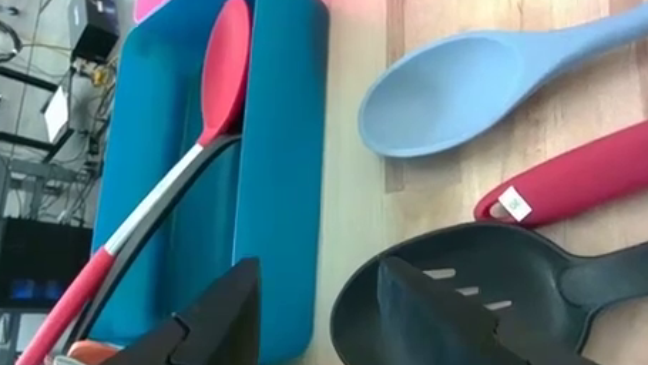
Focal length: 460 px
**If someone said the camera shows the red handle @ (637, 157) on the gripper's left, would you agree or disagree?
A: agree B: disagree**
B

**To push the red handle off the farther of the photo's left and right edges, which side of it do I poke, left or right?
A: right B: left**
A

